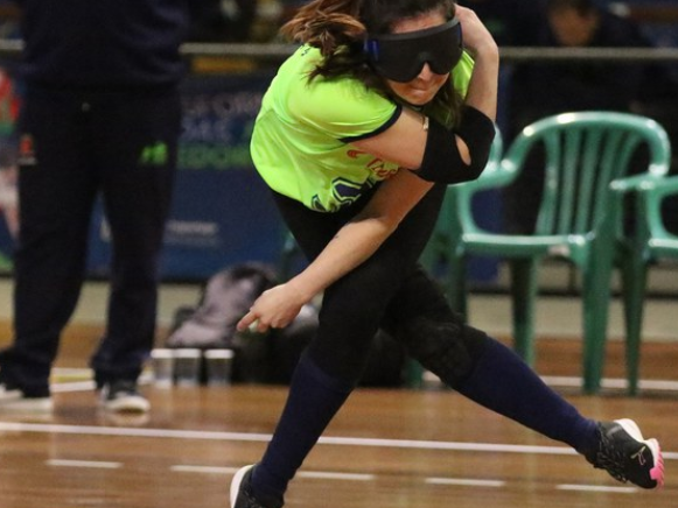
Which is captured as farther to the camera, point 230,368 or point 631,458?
point 230,368

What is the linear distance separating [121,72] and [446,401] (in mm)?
2408

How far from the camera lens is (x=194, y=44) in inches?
779

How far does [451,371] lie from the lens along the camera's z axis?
764cm

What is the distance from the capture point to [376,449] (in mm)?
11273

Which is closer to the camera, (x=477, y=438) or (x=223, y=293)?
(x=477, y=438)

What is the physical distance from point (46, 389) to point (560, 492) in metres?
3.56

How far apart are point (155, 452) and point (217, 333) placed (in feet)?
13.3

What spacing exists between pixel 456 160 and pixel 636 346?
7260mm

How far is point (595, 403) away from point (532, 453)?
265cm

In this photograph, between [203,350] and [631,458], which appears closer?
[631,458]

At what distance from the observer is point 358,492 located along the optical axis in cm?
953

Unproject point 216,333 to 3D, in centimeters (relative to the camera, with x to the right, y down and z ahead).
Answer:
(-52, 34, 1499)

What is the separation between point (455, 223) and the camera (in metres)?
15.0

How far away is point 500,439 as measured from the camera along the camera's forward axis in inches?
464

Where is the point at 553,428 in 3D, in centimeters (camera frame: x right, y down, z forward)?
(46, 37, 757)

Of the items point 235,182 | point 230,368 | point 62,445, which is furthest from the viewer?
point 235,182

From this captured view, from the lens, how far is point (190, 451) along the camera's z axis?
1101cm

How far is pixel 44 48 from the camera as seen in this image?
12.5 metres

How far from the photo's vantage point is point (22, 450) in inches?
432

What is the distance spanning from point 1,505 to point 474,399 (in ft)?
5.54

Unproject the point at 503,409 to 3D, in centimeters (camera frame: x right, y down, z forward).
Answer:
(35, 34, 762)

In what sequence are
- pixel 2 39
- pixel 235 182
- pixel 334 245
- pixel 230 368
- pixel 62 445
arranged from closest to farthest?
1. pixel 334 245
2. pixel 62 445
3. pixel 230 368
4. pixel 235 182
5. pixel 2 39
